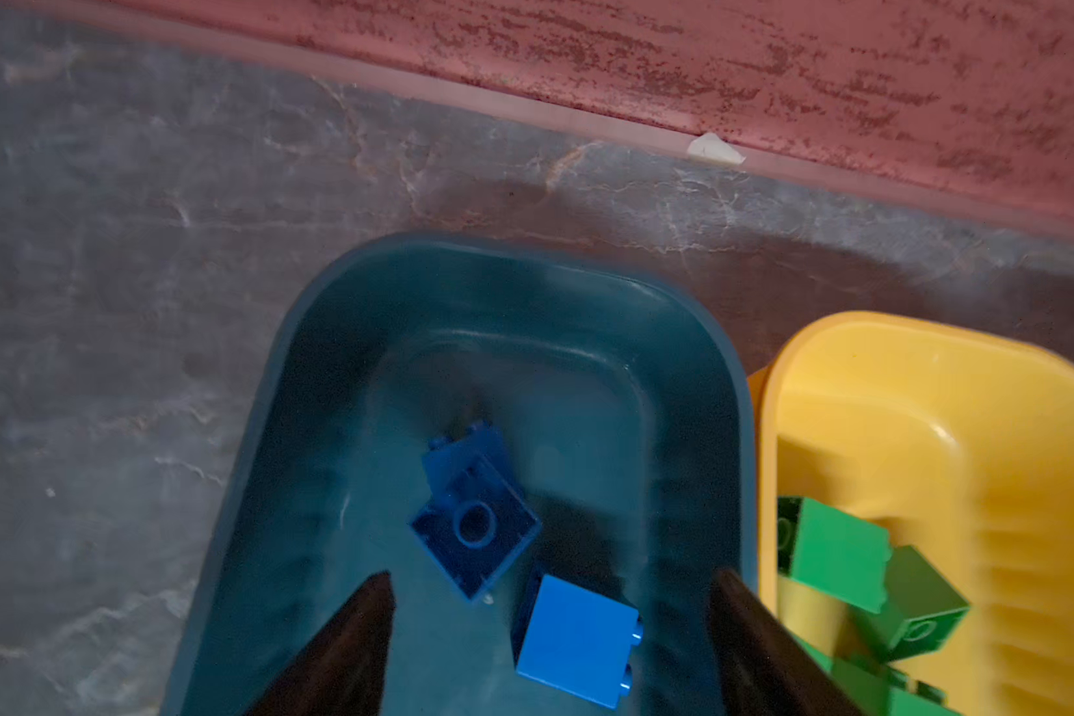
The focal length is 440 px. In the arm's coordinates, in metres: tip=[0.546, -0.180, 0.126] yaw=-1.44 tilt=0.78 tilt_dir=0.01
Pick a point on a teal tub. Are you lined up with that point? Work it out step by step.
Teal tub: pixel (308, 376)
Where the gripper would land if lowered straight down: (521, 554)
Error right in the picture: about -0.077 m
Error up in the picture: about 0.058 m
Picture right, in the arm's axes = (cos(yaw), sin(yaw)) = (cos(-1.44), sin(-1.44)) = (0.130, -0.991)
Picture up, in the arm's axes = (-sin(yaw), cos(yaw)) = (0.991, 0.130)
Move = error right * picture right + error up * picture up = -0.077 * (0.130, -0.991) + 0.058 * (0.991, 0.130) = (0.047, 0.084) m
New position = tip + move = (0.546, -0.180) + (0.047, 0.084) = (0.593, -0.096) m
Length of the move = sqrt(0.047^2 + 0.084^2) = 0.096 m
Lined up (within 0.02 m)? 0.096 >= 0.02, so no
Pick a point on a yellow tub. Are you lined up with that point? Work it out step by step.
Yellow tub: pixel (943, 391)
Where the gripper would land if lowered straight down: (521, 554)
Error right in the picture: about 0.202 m
Error up in the picture: about 0.062 m
Picture right, in the arm's axes = (cos(yaw), sin(yaw)) = (cos(-1.44), sin(-1.44)) = (0.130, -0.991)
Picture up, in the arm's axes = (-sin(yaw), cos(yaw)) = (0.991, 0.130)
Move = error right * picture right + error up * picture up = 0.202 * (0.130, -0.991) + 0.062 * (0.991, 0.130) = (0.088, -0.192) m
New position = tip + move = (0.546, -0.180) + (0.088, -0.192) = (0.634, -0.372) m
Length of the move = sqrt(0.088^2 + (-0.192)^2) = 0.211 m
Lined up (within 0.02 m)? 0.211 >= 0.02, so no
